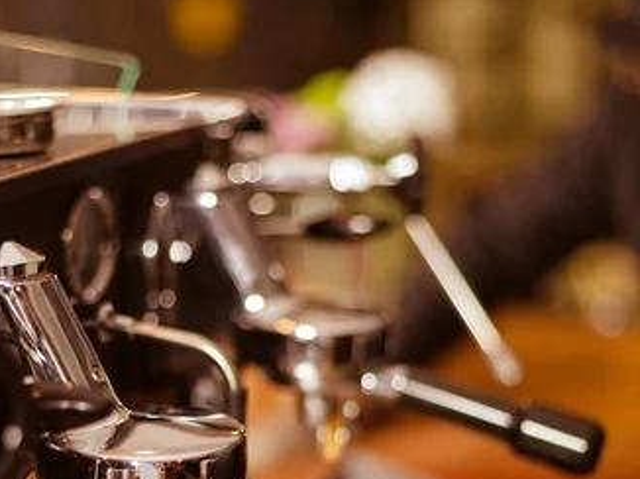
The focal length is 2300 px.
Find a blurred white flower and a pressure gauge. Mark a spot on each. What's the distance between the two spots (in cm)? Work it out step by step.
Blurred white flower: at (399, 101), depth ≈ 245.8 cm
Pressure gauge: at (91, 246), depth ≈ 122.2 cm
Difference in the image plane ≈ 33.8 cm
Depth difference = 245.8 - 122.2 = 123.6 cm
Total distance = √(difference in the image plane² + depth difference²) = √(33.8² + 123.6²) = 128.1 cm
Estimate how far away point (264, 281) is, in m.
1.283
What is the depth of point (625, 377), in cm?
197.1
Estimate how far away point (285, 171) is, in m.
1.391
